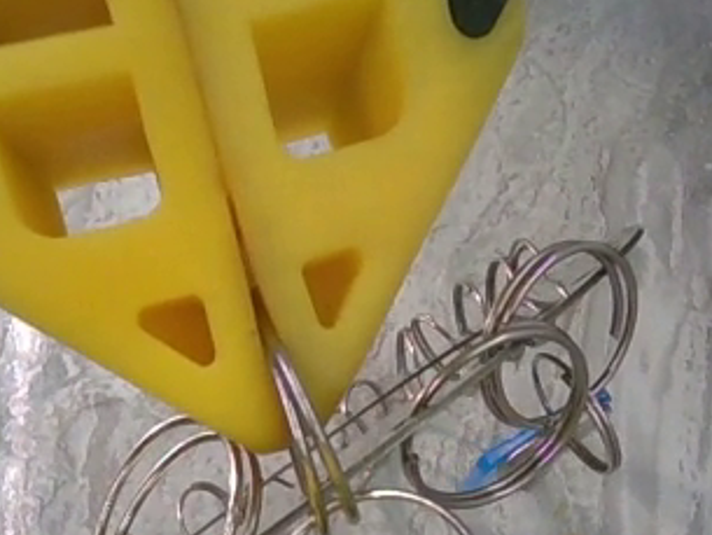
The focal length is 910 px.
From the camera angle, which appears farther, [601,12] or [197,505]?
[601,12]

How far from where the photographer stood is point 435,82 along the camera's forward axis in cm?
7.1

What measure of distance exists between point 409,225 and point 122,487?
0.17m

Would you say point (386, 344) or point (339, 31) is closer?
point (339, 31)

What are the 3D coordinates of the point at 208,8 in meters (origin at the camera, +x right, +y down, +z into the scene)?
(-0.010, -0.018, 0.065)

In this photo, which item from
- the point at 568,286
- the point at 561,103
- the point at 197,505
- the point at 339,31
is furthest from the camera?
the point at 561,103

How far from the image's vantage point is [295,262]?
0.233 ft

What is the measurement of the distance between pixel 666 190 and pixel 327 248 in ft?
0.69

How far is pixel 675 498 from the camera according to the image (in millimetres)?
227

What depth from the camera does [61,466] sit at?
22.9cm

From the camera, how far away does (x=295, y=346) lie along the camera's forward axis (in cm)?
7.3

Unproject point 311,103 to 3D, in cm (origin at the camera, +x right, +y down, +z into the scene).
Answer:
(-0.4, -1.4, 8.1)

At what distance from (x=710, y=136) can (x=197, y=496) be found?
0.18 m

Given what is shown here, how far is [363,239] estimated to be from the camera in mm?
72

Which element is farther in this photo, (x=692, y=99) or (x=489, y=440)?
(x=692, y=99)

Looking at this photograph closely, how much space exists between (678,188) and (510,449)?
0.09 metres

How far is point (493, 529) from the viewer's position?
0.733 ft

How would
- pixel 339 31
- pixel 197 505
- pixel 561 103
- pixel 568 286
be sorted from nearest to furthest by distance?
pixel 339 31 < pixel 197 505 < pixel 568 286 < pixel 561 103

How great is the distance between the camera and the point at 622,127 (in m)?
0.27

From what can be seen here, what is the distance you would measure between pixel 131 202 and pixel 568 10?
141mm

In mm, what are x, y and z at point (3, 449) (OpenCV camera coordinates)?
(-89, 46, 230)

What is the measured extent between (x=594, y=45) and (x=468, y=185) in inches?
2.40

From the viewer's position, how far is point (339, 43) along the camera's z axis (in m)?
0.07
